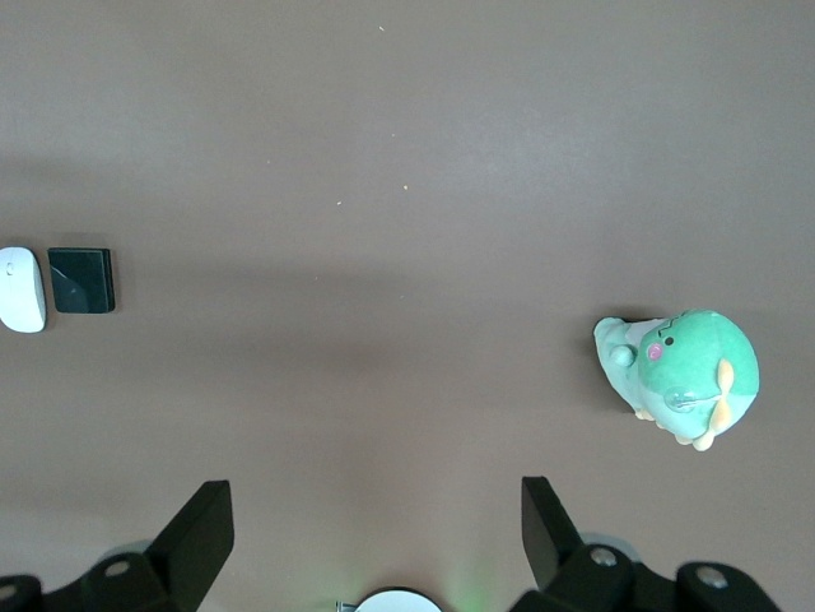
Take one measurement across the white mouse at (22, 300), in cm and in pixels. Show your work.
Real span ≈ 11.2 cm
Opposite edges: (22, 247), (22, 332)
Span in pixels = 332 - 247 = 85 px
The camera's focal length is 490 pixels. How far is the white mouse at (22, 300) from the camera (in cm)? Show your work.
Distance = focal length × real span / span in pixels = 490 × 11.2 / 85 = 64.6 cm
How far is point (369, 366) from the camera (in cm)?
63.8
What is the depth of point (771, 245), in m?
0.57
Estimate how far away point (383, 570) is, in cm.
70.0
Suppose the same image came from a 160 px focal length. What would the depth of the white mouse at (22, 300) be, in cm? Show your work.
Distance = focal length × real span / span in pixels = 160 × 11.2 / 85 = 21.1 cm
